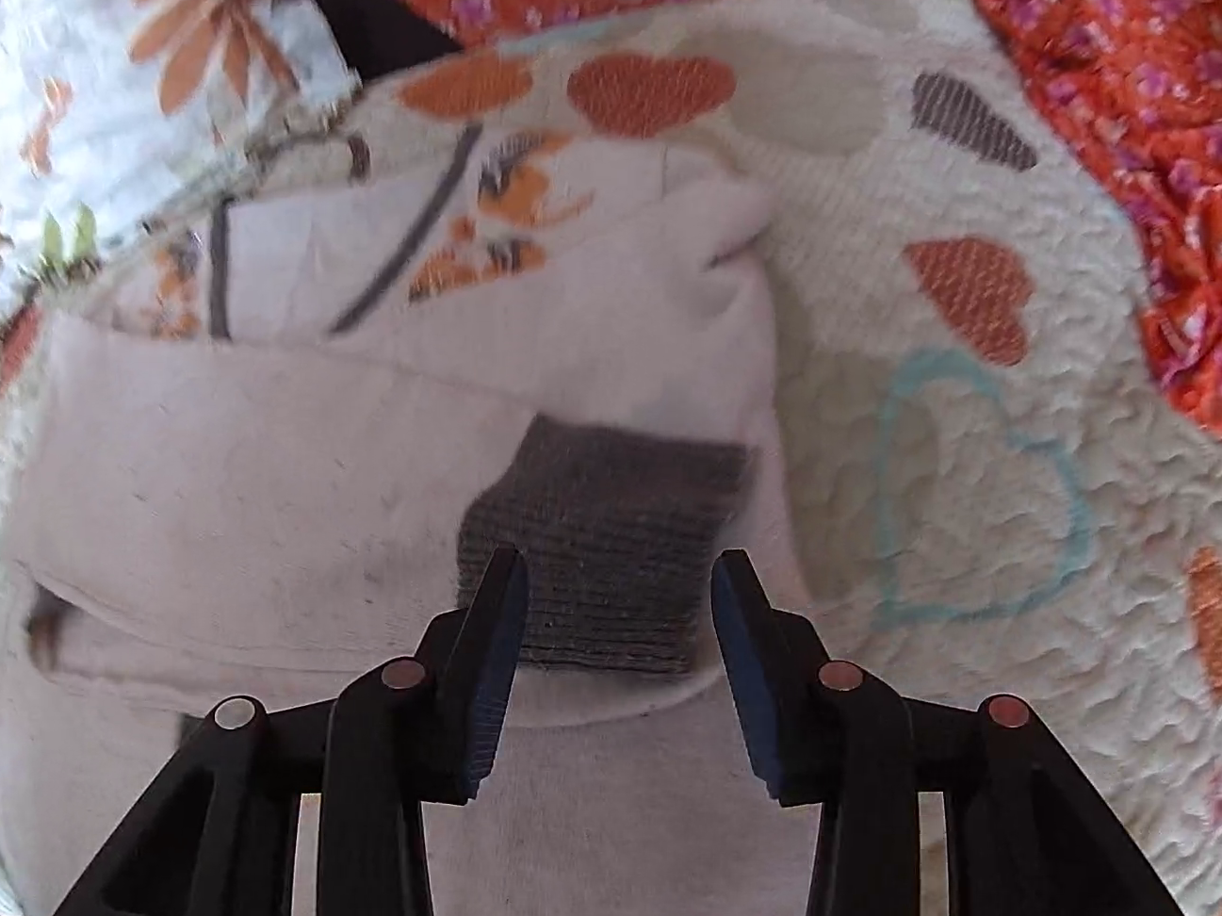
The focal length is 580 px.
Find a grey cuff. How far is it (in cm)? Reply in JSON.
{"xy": [609, 546], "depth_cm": 14.0}
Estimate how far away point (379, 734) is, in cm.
6.2
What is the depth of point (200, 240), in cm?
26.7
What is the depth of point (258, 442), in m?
0.183
